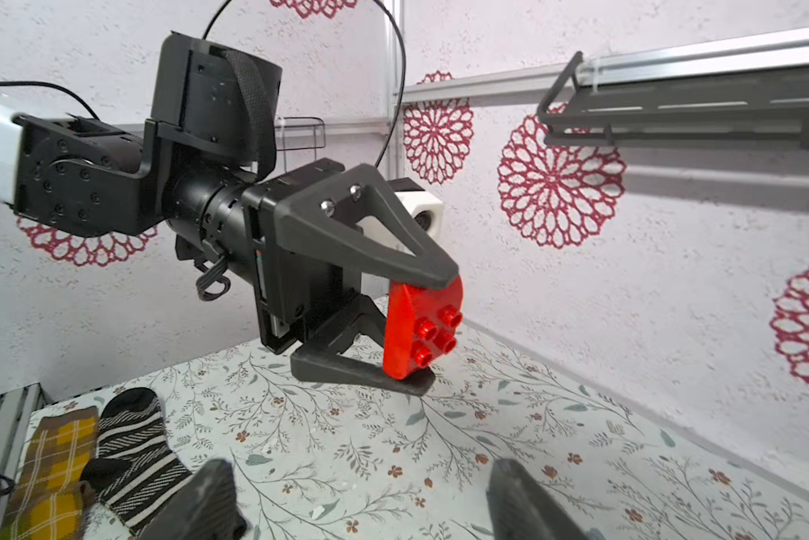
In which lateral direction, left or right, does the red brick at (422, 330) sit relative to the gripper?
Right.
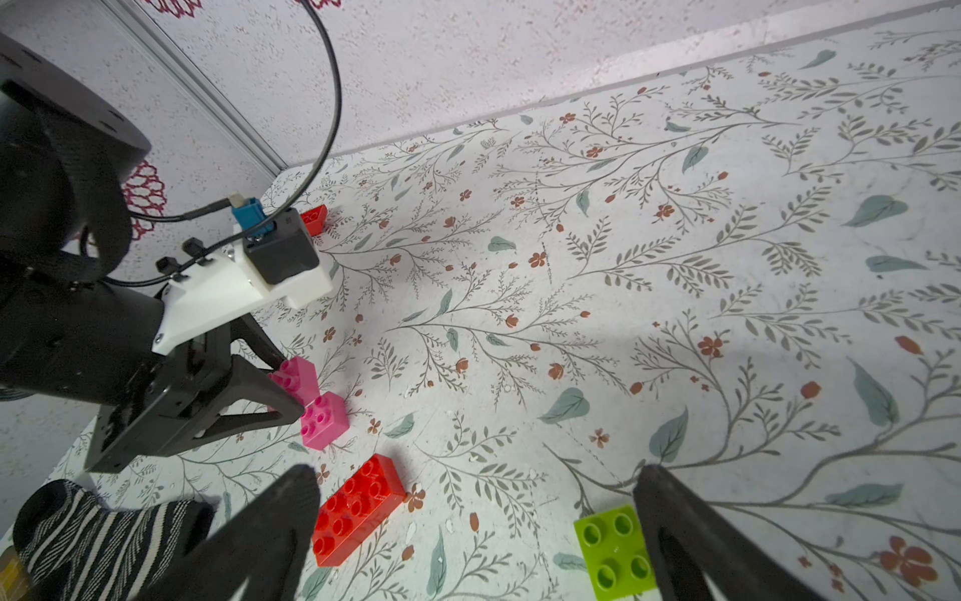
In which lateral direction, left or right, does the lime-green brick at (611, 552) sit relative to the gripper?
Right.
